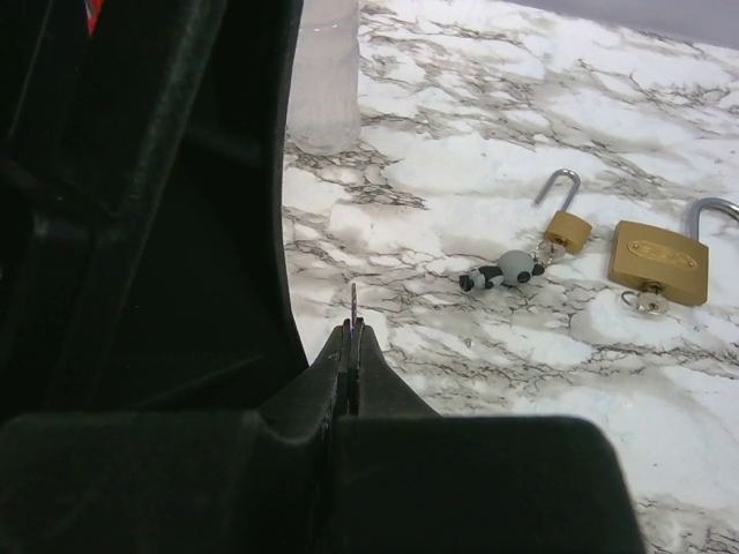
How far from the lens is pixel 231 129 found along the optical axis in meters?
0.062

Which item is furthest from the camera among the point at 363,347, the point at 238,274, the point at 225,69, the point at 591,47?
the point at 591,47

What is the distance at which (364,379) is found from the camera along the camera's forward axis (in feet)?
0.325

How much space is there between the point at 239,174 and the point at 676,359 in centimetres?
33.9

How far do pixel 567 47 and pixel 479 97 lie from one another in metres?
0.134

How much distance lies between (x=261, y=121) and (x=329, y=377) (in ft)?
0.187

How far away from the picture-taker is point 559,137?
412mm

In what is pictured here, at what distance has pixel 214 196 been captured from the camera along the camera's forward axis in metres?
0.069

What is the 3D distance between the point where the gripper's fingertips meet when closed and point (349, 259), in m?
0.200

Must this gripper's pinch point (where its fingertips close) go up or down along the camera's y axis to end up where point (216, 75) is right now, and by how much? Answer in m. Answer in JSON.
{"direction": "up", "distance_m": 0.047}

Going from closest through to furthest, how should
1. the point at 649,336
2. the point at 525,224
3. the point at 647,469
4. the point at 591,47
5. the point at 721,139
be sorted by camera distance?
the point at 647,469 < the point at 649,336 < the point at 525,224 < the point at 721,139 < the point at 591,47

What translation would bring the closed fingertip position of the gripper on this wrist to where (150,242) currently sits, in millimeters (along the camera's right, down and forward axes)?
(-26, -25, -84)

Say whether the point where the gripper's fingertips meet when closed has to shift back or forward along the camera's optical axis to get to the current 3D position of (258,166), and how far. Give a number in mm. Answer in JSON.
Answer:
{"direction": "back", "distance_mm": 82}

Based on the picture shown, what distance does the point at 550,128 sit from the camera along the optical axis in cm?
41.8

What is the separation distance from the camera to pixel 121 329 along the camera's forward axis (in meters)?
0.068

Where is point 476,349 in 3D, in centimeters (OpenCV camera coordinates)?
(7.1, 4.8, 31.1)

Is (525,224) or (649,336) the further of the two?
(525,224)

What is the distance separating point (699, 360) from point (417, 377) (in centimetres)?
19.5

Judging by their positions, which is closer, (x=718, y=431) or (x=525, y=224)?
(x=718, y=431)

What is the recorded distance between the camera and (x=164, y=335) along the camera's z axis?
0.244 ft

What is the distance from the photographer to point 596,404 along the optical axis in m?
0.292

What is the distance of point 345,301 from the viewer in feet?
1.076

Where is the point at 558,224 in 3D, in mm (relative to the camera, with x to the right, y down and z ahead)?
(143, -43, 349)

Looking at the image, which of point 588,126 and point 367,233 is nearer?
point 367,233

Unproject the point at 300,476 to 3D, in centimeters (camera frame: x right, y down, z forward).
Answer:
(-0.8, 2.1, 4.8)

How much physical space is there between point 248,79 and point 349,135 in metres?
0.348

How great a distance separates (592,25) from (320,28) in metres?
0.366
